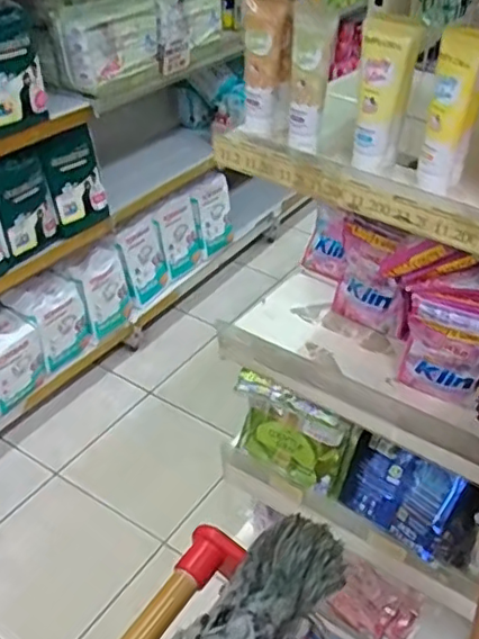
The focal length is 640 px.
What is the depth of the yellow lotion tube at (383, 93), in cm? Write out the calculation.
Opposite edges: (397, 16), (371, 173)
True size ≈ 13.5 cm
Size in the image = √((397 - 371)² + (173 - 16)²) = 159 px
Distance from the camera = focal length × true size / size in the image = 640 × 13.5 / 159 = 54.3 cm
